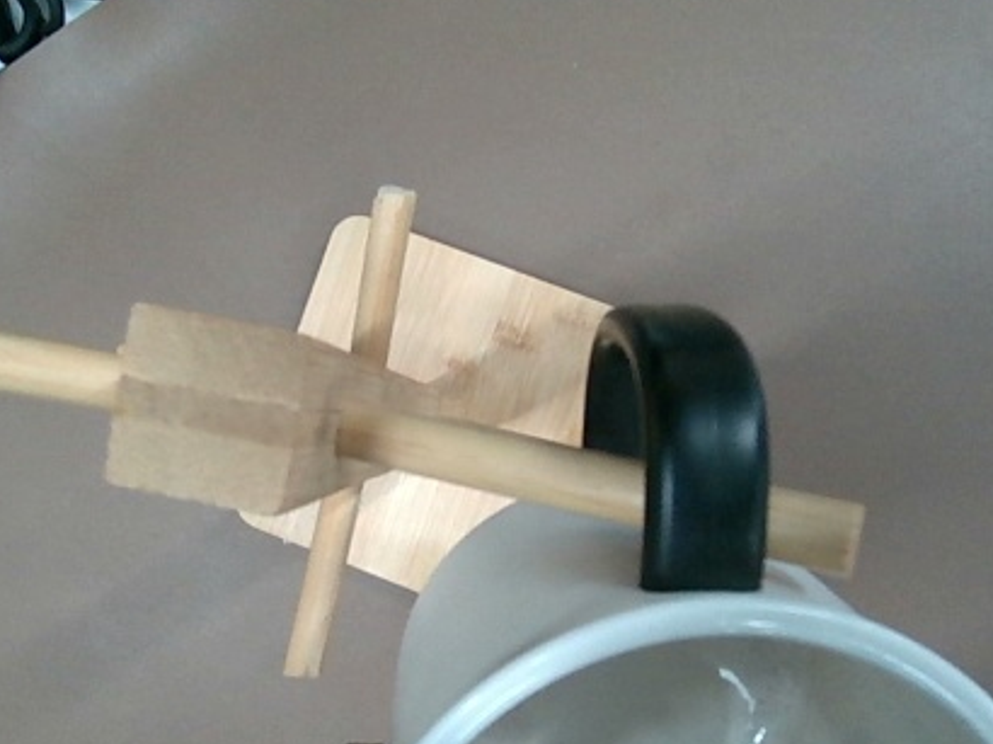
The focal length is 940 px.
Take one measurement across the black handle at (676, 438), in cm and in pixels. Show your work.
Real size: about 4.0 cm
Edge pixels: (676, 306), (676, 592)
Apparent size = 592 - 306 = 286 px
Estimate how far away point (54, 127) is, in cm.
47.4
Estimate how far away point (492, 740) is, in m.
0.196
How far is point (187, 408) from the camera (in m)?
0.122
